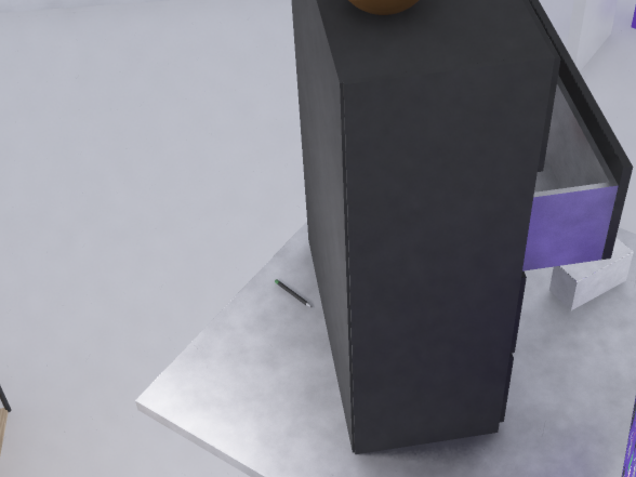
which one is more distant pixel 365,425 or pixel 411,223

Pixel 365,425.

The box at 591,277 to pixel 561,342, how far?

0.4 feet.

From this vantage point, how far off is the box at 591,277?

5.4 feet.

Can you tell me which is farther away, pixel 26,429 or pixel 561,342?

Pixel 26,429.

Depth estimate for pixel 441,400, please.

4.7 feet.

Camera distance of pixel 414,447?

4.9 feet.

